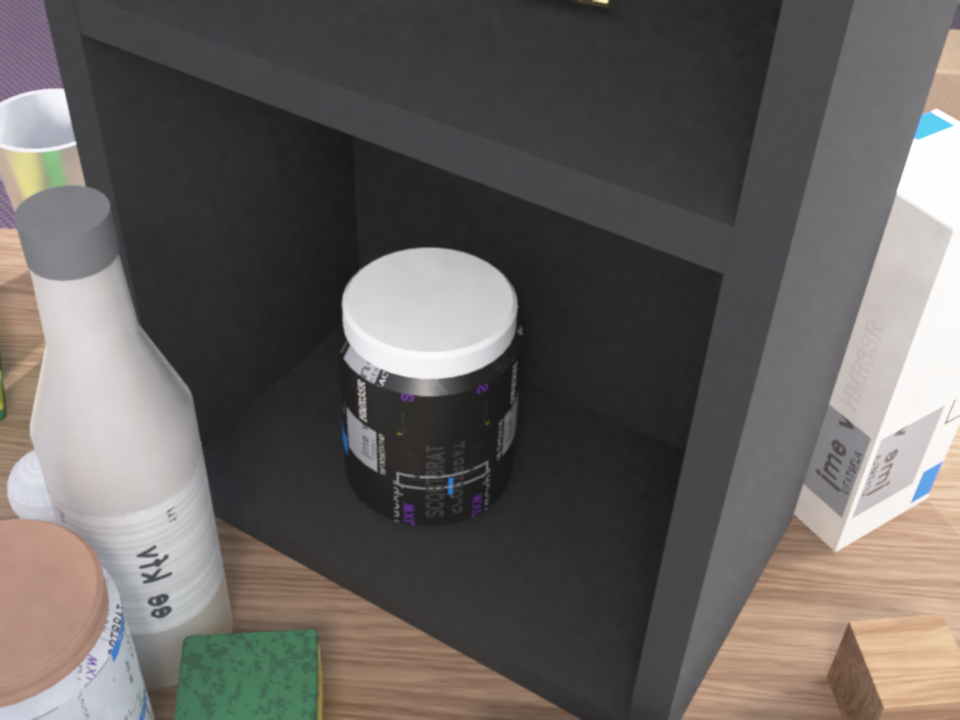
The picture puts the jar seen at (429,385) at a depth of 50.1 cm.
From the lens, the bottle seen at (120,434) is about 41.8 cm away.
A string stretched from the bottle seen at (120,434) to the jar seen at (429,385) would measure 13.6 cm.
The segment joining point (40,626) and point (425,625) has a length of 18.9 cm.
